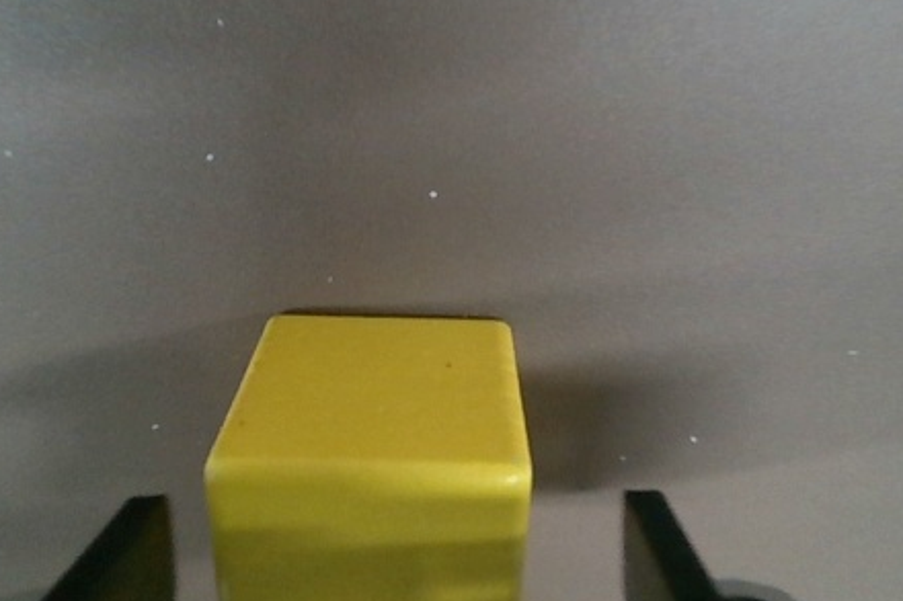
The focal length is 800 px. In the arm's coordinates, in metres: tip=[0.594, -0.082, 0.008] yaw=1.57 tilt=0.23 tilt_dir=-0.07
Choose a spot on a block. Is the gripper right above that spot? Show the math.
Block: pixel (374, 528)
Going straight down, the gripper lands at: (398, 511)
Error right in the picture ≈ -0.001 m
Error up in the picture ≈ 0.020 m (measured parallel to the ground, though from here the point appears below the landing spot)
Picture right, in the arm's axes = (cos(yaw), sin(yaw)) = (cos(1.57), sin(1.57)) = (0.001, 1.000)
Picture up, in the arm's axes = (-sin(yaw), cos(yaw)) = (-1.000, 0.001)
Move = error right × picture right + error up × picture up = -0.001 × (0.001, 1.000) + 0.020 × (-1.000, 0.001) = (-0.020, -0.001) m
Target = tip + move = (0.594, -0.082) + (-0.020, -0.001) = (0.574, -0.083) m
Distance to move = √((-0.020)² + (-0.001)²) = 0.02002 m
Lined up (within 0.02 m)? 0.02002 ≥ 0.02, so no
